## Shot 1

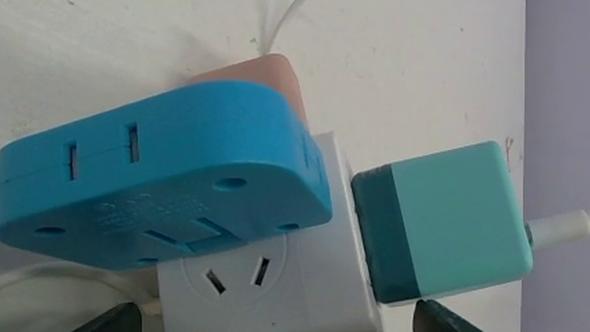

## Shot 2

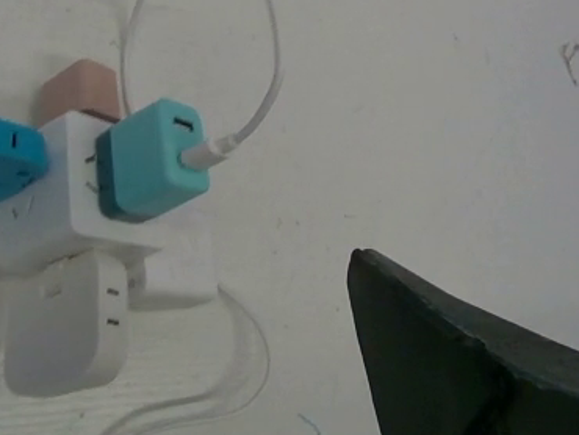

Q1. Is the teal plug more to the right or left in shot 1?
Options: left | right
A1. right

